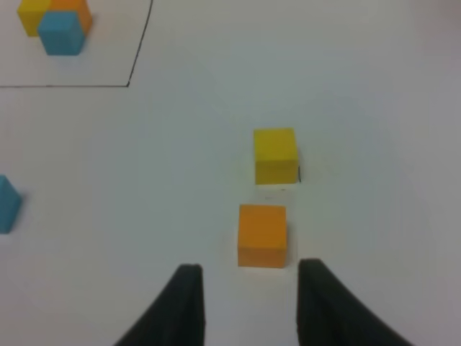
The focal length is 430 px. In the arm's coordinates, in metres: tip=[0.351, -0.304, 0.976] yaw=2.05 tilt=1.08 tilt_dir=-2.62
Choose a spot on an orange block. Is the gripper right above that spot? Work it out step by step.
Orange block: pixel (261, 245)
Where the gripper would land: below the image
Gap right in the image: about 0.008 m
Gap up in the image: about 0.129 m
Image right, in the arm's axes = (cos(yaw), sin(yaw)) = (cos(2.05), sin(2.05)) = (-0.461, 0.887)
Image up, in the arm's axes = (-sin(yaw), cos(yaw)) = (-0.887, -0.461)
Move = gap right * image right + gap up * image up = 0.008 * (-0.461, 0.887) + 0.129 * (-0.887, -0.461) = (-0.118, -0.052) m
Target = tip + move = (0.351, -0.304) + (-0.118, -0.052) = (0.233, -0.356) m
Distance to move = sqrt((-0.118)^2 + (-0.052)^2) = 0.129 m
Lined up (within 0.02 m)? 0.129 >= 0.02, so no
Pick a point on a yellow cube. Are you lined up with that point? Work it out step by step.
Yellow cube: pixel (276, 151)
Where the gripper would land: below the image
Gap right in the image: about 0.026 m
Gap up in the image: about 0.226 m
Image right, in the arm's axes = (cos(yaw), sin(yaw)) = (cos(2.05), sin(2.05)) = (-0.461, 0.887)
Image up, in the arm's axes = (-sin(yaw), cos(yaw)) = (-0.887, -0.461)
Move = gap right * image right + gap up * image up = 0.026 * (-0.461, 0.887) + 0.226 * (-0.887, -0.461) = (-0.212, -0.081) m
Target = tip + move = (0.351, -0.304) + (-0.212, -0.081) = (0.139, -0.385) m
Distance to move = sqrt((-0.212)^2 + (-0.081)^2) = 0.227 m
Lined up (within 0.02 m)? 0.227 >= 0.02, so no
